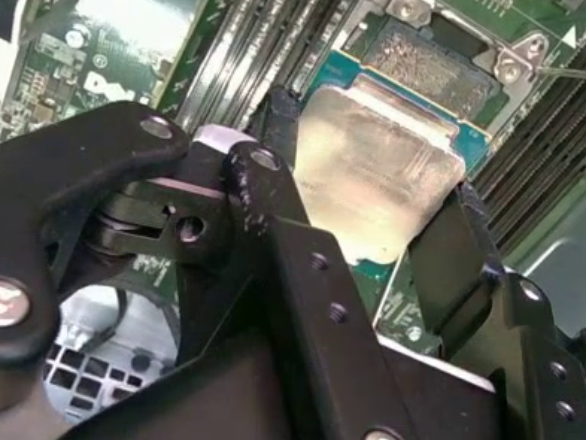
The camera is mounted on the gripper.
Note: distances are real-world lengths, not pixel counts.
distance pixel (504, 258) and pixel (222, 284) ~201mm
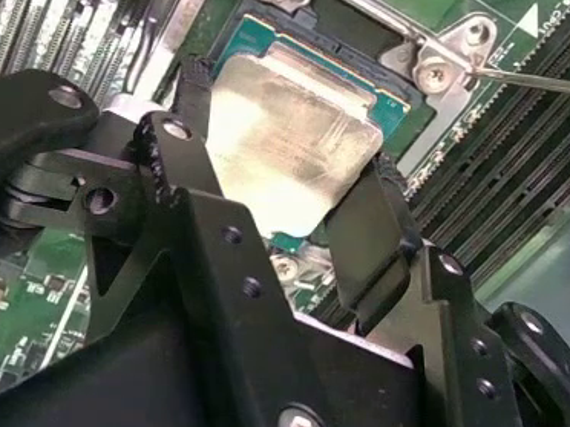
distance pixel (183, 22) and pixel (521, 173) ~100mm
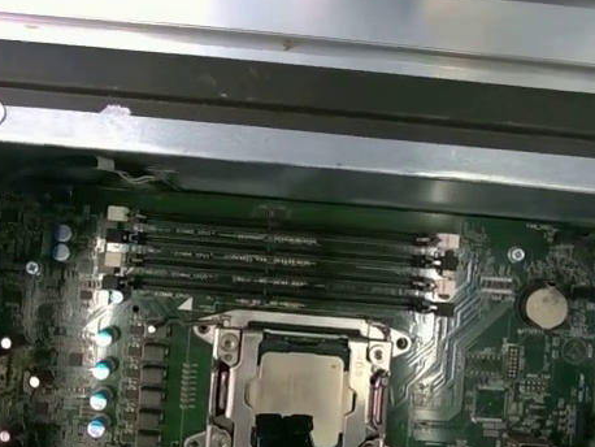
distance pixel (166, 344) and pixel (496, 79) ~220mm
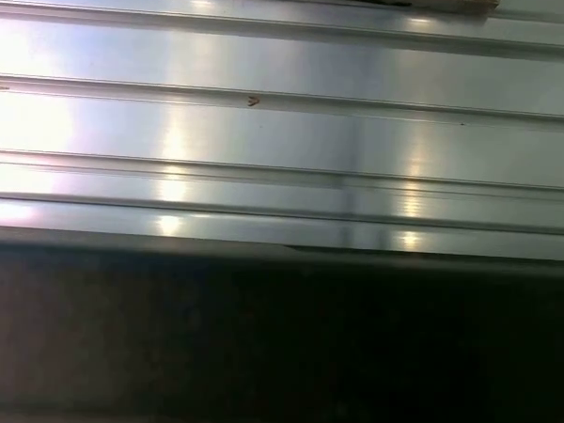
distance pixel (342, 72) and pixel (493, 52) ~85mm
